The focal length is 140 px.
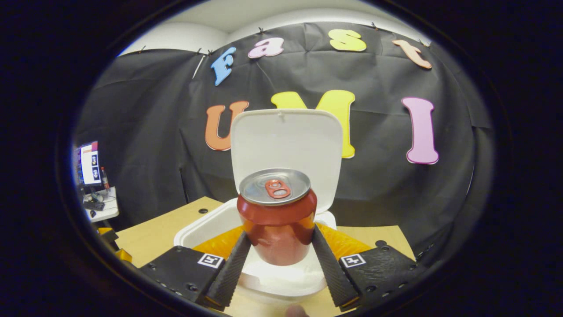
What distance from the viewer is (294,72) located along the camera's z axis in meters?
0.515

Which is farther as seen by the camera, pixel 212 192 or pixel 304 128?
pixel 212 192

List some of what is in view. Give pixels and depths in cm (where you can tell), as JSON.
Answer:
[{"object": "garbage bin", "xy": [207, 224]}, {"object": "pop can", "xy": [276, 219], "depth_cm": 9.0}, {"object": "lid", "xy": [286, 145], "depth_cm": 22.0}]

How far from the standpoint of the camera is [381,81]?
0.373 metres

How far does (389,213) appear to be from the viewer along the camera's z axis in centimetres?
42.9

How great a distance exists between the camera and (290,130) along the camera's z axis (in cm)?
21.0

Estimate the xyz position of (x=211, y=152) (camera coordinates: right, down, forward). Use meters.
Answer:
(-0.412, -0.067, 0.740)

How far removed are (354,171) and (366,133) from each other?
16.7cm

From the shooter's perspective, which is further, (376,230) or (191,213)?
(191,213)

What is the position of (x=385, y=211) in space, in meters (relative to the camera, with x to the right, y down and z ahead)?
(0.424, 0.230, 0.438)

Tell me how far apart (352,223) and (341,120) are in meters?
0.480

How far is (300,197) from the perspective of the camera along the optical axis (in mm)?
96

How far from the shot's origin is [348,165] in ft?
1.579

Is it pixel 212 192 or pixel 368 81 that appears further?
pixel 212 192

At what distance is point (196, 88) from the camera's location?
2.586ft

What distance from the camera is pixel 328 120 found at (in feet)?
0.619

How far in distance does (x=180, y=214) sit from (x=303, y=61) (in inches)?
42.14

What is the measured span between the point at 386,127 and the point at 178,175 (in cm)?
131.6
